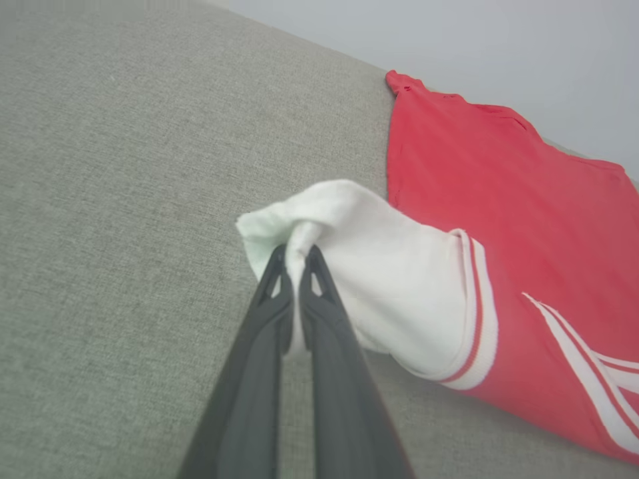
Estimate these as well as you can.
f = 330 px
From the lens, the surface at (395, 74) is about 38.0 cm away.
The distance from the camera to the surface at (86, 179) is 17.3 cm.
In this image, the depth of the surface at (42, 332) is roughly 13.4 cm.
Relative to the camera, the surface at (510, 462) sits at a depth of 16.9 cm.
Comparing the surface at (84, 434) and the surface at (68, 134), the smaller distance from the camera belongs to the surface at (84, 434).
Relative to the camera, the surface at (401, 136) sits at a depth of 29.1 cm.
